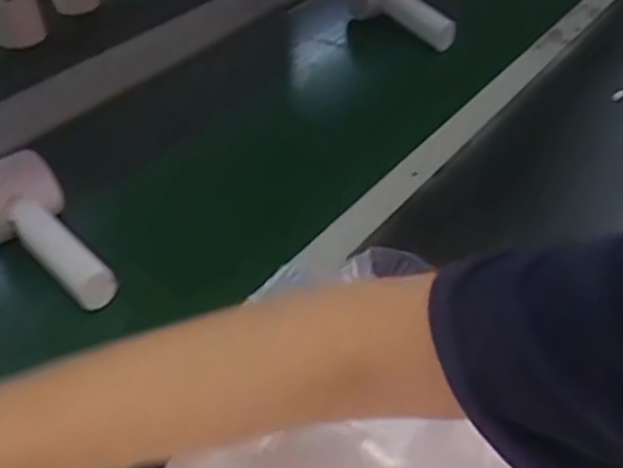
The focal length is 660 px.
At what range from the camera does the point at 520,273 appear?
0.773ft

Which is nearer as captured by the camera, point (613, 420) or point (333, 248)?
point (613, 420)

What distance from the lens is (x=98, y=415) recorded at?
27.0cm

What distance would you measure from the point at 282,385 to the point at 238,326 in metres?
0.03

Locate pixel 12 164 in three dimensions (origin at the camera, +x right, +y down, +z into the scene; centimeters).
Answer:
(-21.3, -5.0, 48.1)

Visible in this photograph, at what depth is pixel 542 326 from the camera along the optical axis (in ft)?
0.72

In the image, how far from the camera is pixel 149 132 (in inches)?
26.17

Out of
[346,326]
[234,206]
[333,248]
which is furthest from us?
[333,248]

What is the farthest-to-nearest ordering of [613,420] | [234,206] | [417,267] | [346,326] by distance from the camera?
[234,206], [417,267], [346,326], [613,420]

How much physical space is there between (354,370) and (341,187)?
58.9 centimetres

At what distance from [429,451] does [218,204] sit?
42.2 cm

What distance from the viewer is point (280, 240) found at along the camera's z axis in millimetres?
706

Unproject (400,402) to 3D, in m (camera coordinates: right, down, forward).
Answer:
(0.036, 0.068, 0.266)

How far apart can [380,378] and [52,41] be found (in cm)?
66.1

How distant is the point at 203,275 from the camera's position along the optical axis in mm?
745

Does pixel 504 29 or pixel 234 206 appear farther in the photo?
pixel 504 29

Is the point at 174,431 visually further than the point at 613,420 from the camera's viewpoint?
Yes

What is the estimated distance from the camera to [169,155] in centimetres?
67.2

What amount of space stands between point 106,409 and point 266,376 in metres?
0.07

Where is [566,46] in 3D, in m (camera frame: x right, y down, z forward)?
(0.279, -0.204, 0.709)

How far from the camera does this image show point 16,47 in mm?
749

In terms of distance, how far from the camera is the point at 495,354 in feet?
0.73
